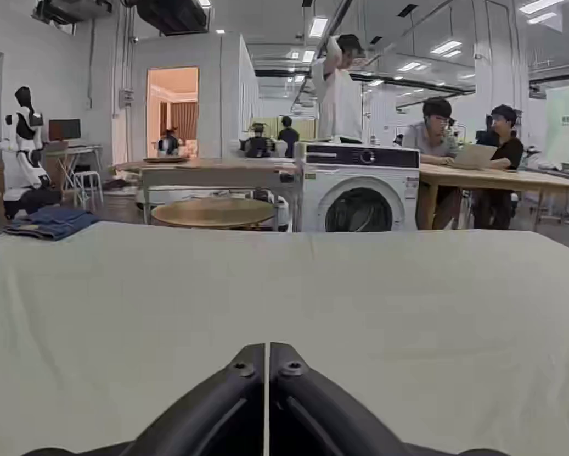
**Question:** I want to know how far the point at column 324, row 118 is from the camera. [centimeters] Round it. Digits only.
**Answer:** 221

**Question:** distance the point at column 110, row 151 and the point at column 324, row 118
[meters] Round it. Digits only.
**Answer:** 4.75

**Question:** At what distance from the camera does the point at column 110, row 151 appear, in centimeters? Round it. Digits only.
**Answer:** 523

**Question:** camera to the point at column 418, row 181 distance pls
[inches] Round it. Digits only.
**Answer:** 59

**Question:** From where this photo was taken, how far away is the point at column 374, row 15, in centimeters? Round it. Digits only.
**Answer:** 794

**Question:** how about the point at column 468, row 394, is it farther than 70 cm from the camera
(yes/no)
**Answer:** No.

